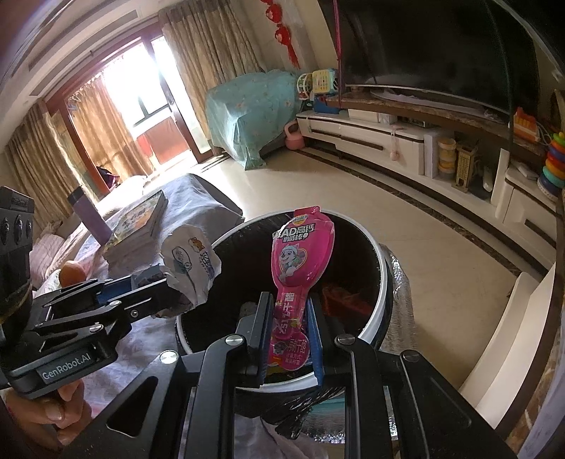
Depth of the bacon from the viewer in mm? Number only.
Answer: Bacon not visible
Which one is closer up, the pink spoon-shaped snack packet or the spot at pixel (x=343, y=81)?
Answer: pink spoon-shaped snack packet
